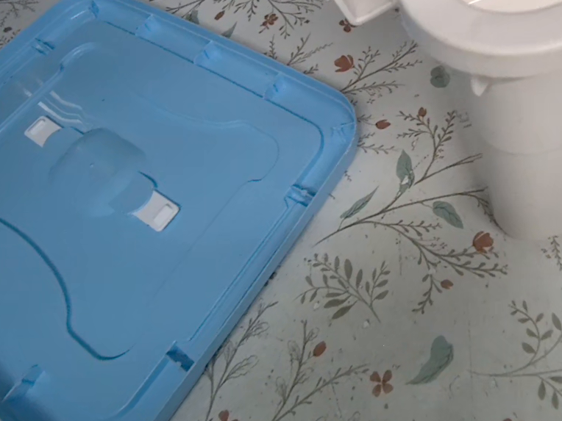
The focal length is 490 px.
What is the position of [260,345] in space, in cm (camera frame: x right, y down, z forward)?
(-0.7, 6.9, 29.2)

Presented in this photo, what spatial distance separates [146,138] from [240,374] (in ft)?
0.599

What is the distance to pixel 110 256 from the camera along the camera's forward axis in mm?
355

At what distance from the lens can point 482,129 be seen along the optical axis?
0.556 ft

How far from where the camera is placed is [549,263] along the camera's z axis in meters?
0.241

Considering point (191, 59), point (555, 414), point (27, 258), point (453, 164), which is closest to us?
point (555, 414)

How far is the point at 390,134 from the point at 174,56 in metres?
0.199

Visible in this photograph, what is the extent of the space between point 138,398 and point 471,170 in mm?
216

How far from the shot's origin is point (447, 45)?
0.117m

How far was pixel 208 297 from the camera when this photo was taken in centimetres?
31.2

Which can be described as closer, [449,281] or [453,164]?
[449,281]

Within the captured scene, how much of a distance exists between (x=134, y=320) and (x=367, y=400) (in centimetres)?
14.6

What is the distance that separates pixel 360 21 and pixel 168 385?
208 mm

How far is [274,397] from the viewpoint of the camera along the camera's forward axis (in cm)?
27.5

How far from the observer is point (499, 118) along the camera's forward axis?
152 mm

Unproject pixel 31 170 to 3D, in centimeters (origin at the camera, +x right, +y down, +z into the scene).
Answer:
(-17.0, -3.0, 42.1)

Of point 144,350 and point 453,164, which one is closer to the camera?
point 453,164

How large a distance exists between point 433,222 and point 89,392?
207 millimetres

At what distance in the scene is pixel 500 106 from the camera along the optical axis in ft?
0.476

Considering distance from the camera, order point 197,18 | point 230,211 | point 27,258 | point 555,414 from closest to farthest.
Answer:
point 555,414 < point 230,211 < point 27,258 < point 197,18

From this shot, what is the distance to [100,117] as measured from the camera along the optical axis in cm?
42.4

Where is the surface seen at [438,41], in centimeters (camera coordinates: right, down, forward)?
(4.0, -4.0, 11.9)

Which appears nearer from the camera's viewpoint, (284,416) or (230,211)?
(284,416)
